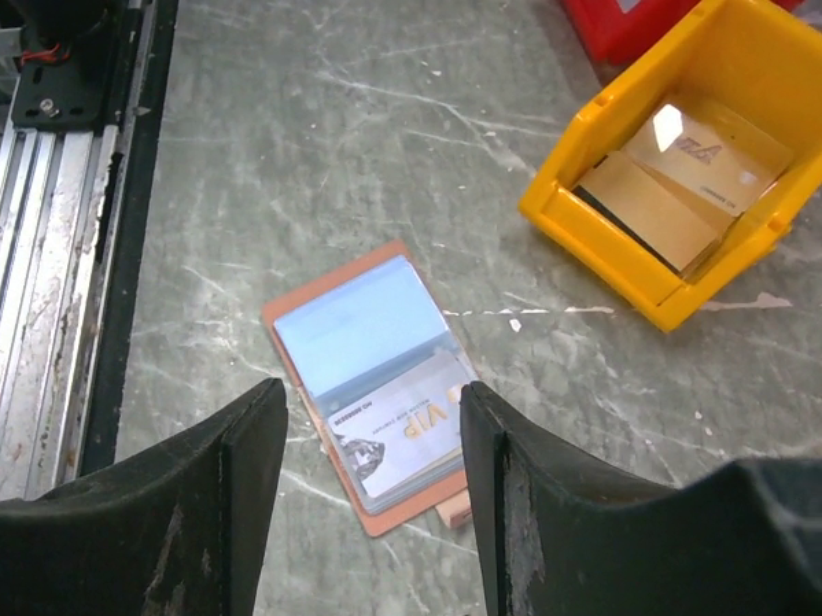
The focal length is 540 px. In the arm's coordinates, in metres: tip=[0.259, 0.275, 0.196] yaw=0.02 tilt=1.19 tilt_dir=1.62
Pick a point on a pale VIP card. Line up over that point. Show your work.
Pale VIP card: at (400, 431)
Where the gripper would land: (403, 444)
Gap right in the image ≈ -0.002 m
Gap up in the image ≈ 0.007 m
Image right, in the arm's axes = (cos(yaw), sin(yaw)) = (cos(0.02), sin(0.02)) = (1.000, 0.020)
Image up, in the arm's axes = (-sin(yaw), cos(yaw)) = (-0.020, 1.000)
Move = gap right · image right + gap up · image up = -0.002 · (1.000, 0.020) + 0.007 · (-0.020, 1.000) = (-0.002, 0.007) m
Target = tip + move = (0.259, 0.275) + (-0.002, 0.007) = (0.257, 0.282) m
Distance to move = √((-0.002)² + 0.007²) = 0.007 m
Lined up before moving (within 0.02 m)? 0.007 < 0.02, so yes
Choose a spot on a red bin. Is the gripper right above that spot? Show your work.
Red bin: at (616, 28)
Where the gripper would land: (403, 444)
Gap right in the image ≈ 0.144 m
Gap up in the image ≈ 0.271 m
Image right, in the arm's axes = (cos(yaw), sin(yaw)) = (cos(0.02), sin(0.02)) = (1.000, 0.020)
Image up, in the arm's axes = (-sin(yaw), cos(yaw)) = (-0.020, 1.000)
Move = gap right · image right + gap up · image up = 0.144 · (1.000, 0.020) + 0.271 · (-0.020, 1.000) = (0.139, 0.274) m
Target = tip + move = (0.259, 0.275) + (0.139, 0.274) = (0.398, 0.549) m
Distance to move = √(0.139² + 0.274²) = 0.307 m
Lined up (within 0.02 m)? 0.307 ≥ 0.02, so no
